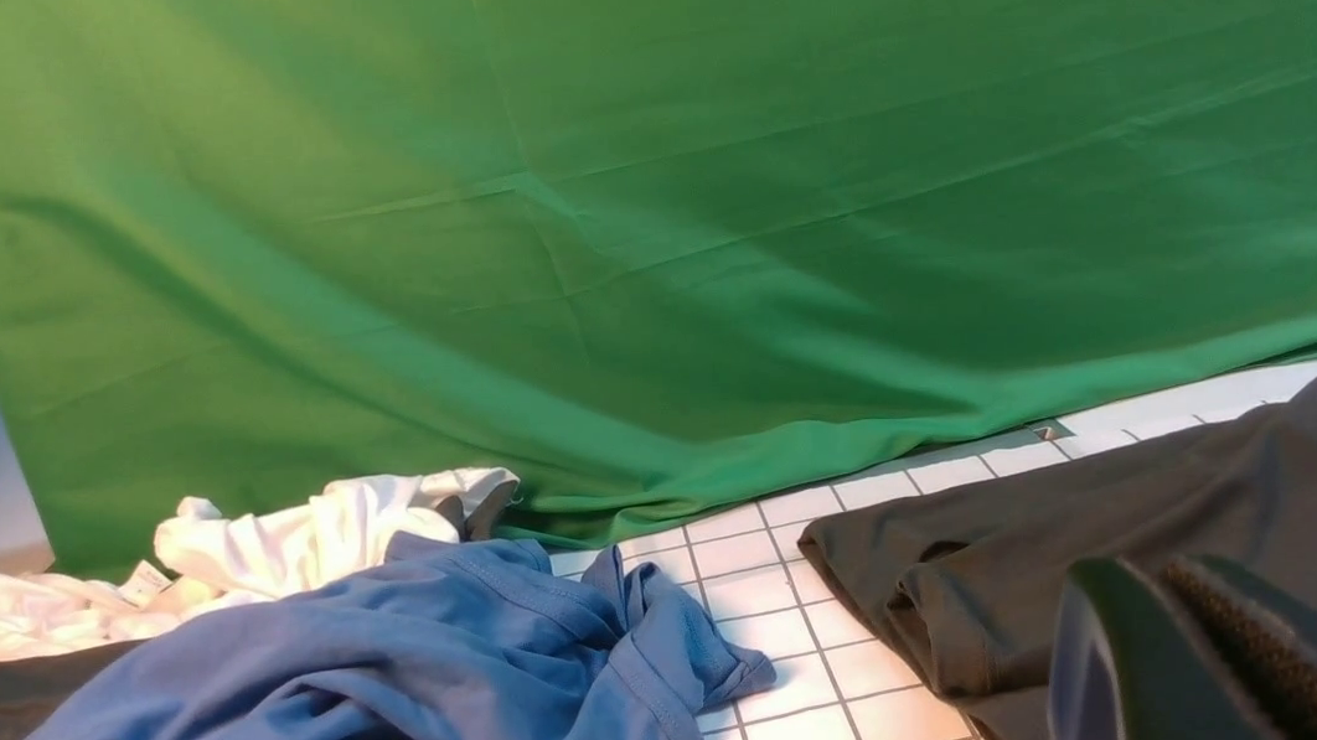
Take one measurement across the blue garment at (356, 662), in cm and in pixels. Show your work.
Actual size ≈ 27.7 cm
Endpoints: (114, 662), (770, 662)
Size in the image = 770 − 114 = 656 px
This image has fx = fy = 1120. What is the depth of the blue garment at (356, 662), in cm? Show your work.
Depth = focal length × actual size / size in the image = 1120 × 27.7 / 656 = 47.3 cm
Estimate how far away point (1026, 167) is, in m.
0.706
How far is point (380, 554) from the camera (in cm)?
57.0
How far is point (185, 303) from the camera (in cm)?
64.2
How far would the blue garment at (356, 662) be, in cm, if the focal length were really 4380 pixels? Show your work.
Depth = focal length × actual size / size in the image = 4380 × 27.7 / 656 = 184.9 cm
